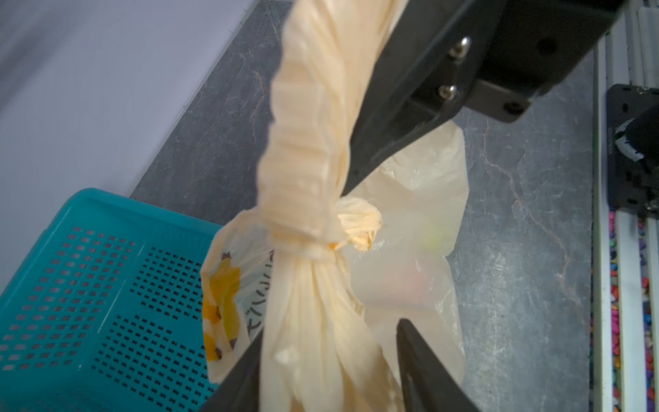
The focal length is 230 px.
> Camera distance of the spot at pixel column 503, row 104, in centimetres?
About 9.8 cm
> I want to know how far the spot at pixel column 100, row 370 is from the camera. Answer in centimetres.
About 32.5 cm
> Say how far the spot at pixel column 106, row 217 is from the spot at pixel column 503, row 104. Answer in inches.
About 18.2 in
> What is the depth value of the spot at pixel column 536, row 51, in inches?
About 3.1 in
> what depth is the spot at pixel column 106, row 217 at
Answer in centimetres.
About 33.0 cm
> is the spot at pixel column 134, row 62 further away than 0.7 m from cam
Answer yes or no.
No
